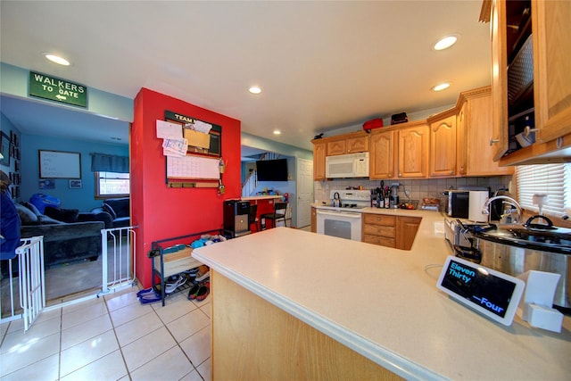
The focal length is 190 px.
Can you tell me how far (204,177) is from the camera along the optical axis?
2.71 m

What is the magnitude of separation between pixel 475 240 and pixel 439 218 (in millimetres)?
1805

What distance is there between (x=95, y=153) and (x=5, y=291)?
409cm

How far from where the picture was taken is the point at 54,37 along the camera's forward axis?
1.46 m

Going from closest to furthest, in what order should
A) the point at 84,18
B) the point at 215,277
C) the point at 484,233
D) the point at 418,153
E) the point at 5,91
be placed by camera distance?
the point at 484,233 < the point at 215,277 < the point at 84,18 < the point at 5,91 < the point at 418,153

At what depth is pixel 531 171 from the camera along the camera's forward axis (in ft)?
5.09

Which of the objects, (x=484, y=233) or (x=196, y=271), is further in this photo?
(x=196, y=271)

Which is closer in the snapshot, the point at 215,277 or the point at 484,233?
the point at 484,233

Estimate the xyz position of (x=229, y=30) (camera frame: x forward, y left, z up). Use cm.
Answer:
(140, 41, 118)

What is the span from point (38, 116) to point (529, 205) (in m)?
6.53

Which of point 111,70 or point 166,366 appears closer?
point 166,366

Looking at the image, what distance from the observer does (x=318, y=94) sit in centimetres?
236

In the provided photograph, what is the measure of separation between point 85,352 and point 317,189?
3.68 m

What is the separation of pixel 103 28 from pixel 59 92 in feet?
3.81

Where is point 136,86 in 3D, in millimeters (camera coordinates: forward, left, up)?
(2146, 1678, 1169)

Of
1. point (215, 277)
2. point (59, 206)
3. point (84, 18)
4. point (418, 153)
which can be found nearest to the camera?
point (215, 277)

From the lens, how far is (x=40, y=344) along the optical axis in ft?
4.97

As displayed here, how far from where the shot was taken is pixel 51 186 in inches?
177

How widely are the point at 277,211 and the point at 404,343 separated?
4.11m

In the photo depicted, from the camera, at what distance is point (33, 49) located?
61.8 inches

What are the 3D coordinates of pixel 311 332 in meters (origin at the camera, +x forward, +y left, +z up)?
(0.65, -0.09, -0.49)

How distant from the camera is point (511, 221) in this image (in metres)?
1.32

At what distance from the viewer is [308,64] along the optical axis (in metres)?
1.79
